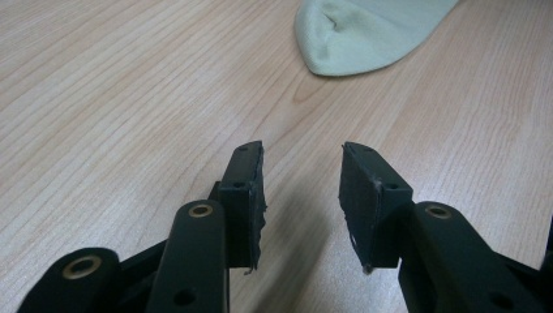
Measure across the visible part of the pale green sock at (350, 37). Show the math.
Real span ≈ 8.0 cm
Endpoints: (296, 37), (425, 37)
Apparent span = 425 − 296 = 129 px
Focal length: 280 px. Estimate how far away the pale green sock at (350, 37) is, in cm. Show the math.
Depth = focal length × real span / apparent span = 280 × 8.0 / 129 = 17.4 cm
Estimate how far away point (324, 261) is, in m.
0.109
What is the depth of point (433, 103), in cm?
15.0
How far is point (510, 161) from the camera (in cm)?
13.7
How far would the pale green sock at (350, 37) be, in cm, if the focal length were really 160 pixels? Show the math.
Depth = focal length × real span / apparent span = 160 × 8.0 / 129 = 9.9 cm
